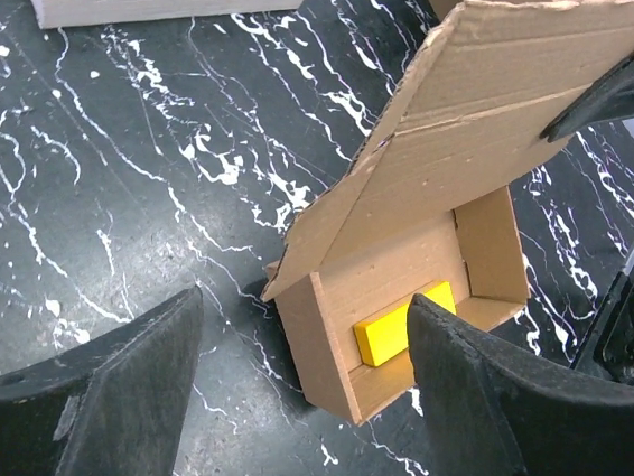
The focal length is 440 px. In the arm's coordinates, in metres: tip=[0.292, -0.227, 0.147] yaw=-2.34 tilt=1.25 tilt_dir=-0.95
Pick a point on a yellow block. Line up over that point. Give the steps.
Yellow block: at (381, 337)
Where the gripper would land: (200, 344)
Gap right in the image ~ 0.115 m
Gap up in the image ~ 0.009 m
Image right, in the arm's axes = (cos(yaw), sin(yaw)) = (cos(-2.34), sin(-2.34)) = (-0.696, -0.718)
Image up, in the arm's axes = (-sin(yaw), cos(yaw)) = (0.718, -0.696)
Move = gap right * image right + gap up * image up = 0.115 * (-0.696, -0.718) + 0.009 * (0.718, -0.696) = (-0.074, -0.089) m
Goal = tip + move = (0.292, -0.227) + (-0.074, -0.089) = (0.218, -0.316) m
Length of the move = sqrt((-0.074)**2 + (-0.089)**2) = 0.116 m
Lined up before moving (within 0.02 m)? 0.116 >= 0.02, so no
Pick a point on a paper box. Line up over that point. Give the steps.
Paper box: at (419, 216)
Where the gripper would land: (200, 344)
Gap right in the image ~ 0.099 m
Gap up in the image ~ 0.070 m
Image right, in the arm's axes = (cos(yaw), sin(yaw)) = (cos(-2.34), sin(-2.34)) = (-0.696, -0.718)
Image up, in the arm's axes = (-sin(yaw), cos(yaw)) = (0.718, -0.696)
Move = gap right * image right + gap up * image up = 0.099 * (-0.696, -0.718) + 0.070 * (0.718, -0.696) = (-0.019, -0.120) m
Goal = tip + move = (0.292, -0.227) + (-0.019, -0.120) = (0.273, -0.347) m
Length of the move = sqrt((-0.019)**2 + (-0.120)**2) = 0.121 m
Lined up before moving (within 0.02 m)? 0.121 >= 0.02, so no
